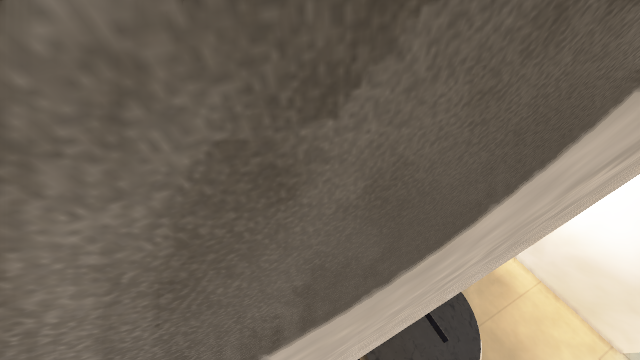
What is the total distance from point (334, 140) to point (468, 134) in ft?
0.90

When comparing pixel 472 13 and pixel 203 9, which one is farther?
pixel 472 13

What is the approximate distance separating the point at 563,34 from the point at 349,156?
1.120 ft

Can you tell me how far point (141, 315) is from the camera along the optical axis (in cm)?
31.3

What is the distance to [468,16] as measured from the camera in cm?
21.6

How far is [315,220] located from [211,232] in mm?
148

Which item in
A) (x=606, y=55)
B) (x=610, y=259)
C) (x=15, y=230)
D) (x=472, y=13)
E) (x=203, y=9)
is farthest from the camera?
(x=610, y=259)

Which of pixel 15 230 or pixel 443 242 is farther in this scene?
pixel 443 242

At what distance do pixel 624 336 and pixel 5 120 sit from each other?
339.3 cm

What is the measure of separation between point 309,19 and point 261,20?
0.03 metres

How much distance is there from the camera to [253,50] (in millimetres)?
155

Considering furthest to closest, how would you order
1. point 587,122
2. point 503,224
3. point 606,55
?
point 587,122, point 606,55, point 503,224

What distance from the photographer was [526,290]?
7.349ft

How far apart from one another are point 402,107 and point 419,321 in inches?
45.92

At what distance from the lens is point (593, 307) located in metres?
1.94

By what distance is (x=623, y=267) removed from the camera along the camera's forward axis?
166.6 cm

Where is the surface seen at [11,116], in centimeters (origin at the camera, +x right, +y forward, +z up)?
(-17.0, 12.4, 3.5)

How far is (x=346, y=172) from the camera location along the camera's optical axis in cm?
30.0

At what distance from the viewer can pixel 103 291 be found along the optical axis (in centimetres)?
24.8

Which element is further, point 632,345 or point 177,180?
point 632,345

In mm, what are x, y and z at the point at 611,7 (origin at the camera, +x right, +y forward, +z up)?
(407, 314, 241)

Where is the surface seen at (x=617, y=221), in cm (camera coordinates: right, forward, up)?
(211.6, 160.1, -29.5)

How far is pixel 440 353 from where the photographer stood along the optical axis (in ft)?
3.28
